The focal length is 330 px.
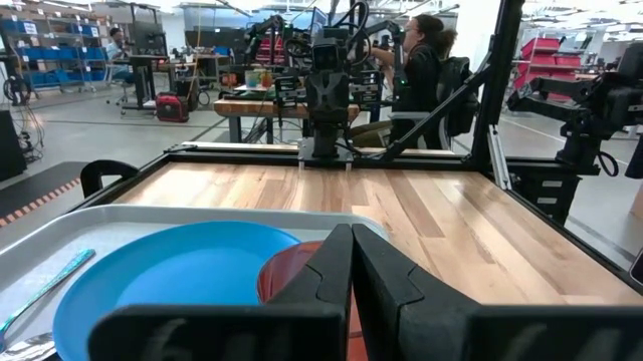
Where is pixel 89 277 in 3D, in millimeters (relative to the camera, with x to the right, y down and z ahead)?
(-231, 93, 318)

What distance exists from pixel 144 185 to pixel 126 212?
16.9 centimetres

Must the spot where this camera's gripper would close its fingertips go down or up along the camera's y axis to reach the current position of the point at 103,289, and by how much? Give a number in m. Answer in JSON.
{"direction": "down", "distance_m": 0.087}

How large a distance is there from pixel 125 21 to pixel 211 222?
589.5cm

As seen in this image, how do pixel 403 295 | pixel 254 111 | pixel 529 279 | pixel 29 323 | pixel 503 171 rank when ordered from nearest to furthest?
pixel 403 295 < pixel 29 323 < pixel 529 279 < pixel 503 171 < pixel 254 111

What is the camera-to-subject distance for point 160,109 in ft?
15.180

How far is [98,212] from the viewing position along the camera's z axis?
1.495 ft

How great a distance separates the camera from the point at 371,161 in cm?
74.9

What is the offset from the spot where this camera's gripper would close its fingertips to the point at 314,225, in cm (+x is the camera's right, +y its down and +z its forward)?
(-2.3, 4.2, 36.1)

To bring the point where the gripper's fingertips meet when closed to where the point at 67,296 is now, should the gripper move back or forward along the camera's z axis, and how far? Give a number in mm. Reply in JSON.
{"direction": "forward", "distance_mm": 177}

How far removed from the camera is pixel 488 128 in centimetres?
71.9

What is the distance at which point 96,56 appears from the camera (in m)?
4.901

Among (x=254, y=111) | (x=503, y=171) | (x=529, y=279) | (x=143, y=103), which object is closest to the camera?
(x=529, y=279)

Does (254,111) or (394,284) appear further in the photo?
(254,111)

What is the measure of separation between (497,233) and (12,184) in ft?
11.249

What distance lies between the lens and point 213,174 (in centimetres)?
67.8

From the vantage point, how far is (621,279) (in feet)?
1.276

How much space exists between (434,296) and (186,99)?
5266 millimetres

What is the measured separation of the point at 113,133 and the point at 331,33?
4.207 meters

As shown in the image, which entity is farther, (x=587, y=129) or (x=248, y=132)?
(x=248, y=132)

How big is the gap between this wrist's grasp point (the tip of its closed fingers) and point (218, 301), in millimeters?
267

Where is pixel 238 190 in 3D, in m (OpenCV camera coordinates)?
(-0.160, 0.013, 0.614)

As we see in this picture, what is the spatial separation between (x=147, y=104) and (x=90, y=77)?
96.0cm

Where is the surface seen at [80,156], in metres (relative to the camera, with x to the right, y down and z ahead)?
(-2.391, -0.257, 3.170)

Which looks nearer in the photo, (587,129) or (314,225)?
(314,225)

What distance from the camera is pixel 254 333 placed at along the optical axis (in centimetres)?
3.5

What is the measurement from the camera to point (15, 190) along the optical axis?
244.8 cm
